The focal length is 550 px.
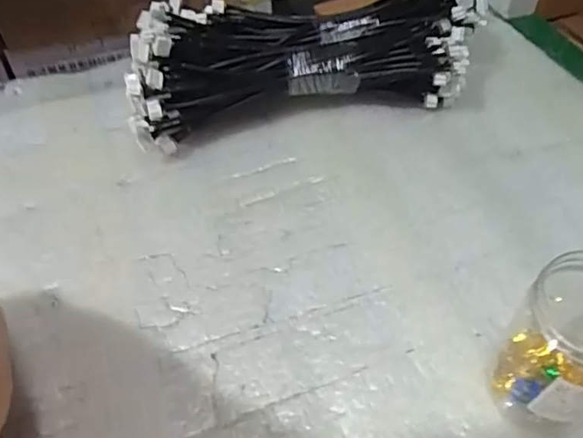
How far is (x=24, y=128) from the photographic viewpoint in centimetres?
46.0

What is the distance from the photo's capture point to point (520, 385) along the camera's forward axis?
0.29 meters

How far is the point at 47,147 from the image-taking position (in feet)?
1.47

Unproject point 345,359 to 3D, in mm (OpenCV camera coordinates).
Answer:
(32, 82, 321)

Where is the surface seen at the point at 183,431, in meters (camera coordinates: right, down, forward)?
(-0.057, 0.113, 0.297)

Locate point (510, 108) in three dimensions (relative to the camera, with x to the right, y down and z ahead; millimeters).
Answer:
(190, -96, 471)

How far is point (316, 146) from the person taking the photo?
0.43 metres

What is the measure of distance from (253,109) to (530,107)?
239 millimetres

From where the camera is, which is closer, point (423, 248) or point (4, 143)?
point (423, 248)

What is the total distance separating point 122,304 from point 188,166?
124 mm

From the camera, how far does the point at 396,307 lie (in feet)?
1.13

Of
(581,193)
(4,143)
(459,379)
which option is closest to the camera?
(459,379)

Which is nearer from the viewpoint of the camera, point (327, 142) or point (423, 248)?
point (423, 248)

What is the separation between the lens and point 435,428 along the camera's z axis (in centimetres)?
29.1

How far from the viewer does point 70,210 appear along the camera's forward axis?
400 mm

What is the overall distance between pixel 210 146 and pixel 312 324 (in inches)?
6.92

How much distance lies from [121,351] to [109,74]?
0.896 feet

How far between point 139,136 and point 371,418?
0.25 metres

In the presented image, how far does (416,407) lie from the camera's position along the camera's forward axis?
29.9 cm

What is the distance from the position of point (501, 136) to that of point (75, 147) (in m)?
0.34

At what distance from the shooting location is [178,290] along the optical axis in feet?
1.15

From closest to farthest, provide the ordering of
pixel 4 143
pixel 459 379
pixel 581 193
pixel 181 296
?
1. pixel 459 379
2. pixel 181 296
3. pixel 581 193
4. pixel 4 143

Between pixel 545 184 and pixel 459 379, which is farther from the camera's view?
pixel 545 184
